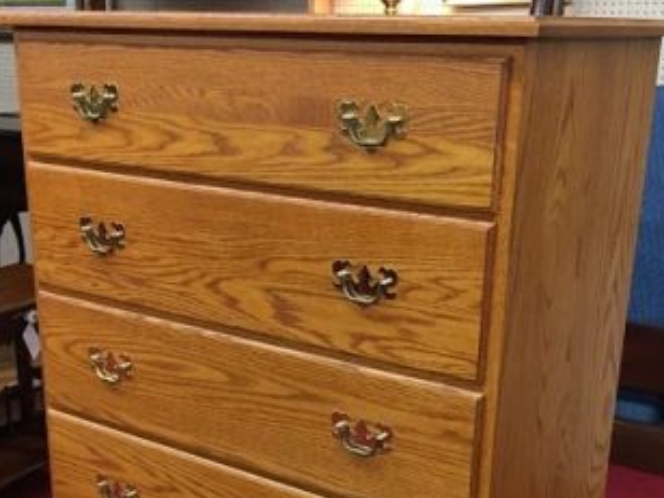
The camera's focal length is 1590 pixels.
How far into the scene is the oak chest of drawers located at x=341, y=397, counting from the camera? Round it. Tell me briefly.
About 2.5 metres from the camera.
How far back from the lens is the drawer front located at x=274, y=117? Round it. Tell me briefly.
About 2.5 metres from the camera.
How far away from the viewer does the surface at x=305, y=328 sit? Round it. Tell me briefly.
Somewhere near 2.5 metres.
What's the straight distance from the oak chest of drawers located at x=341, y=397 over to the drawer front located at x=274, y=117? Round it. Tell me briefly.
Around 0.5 metres.
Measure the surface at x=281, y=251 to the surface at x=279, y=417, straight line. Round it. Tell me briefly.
approx 0.3 metres
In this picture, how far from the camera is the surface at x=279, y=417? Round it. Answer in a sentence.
It's 2.6 metres away.
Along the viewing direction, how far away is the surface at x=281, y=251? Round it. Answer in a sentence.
That's 2.5 metres.
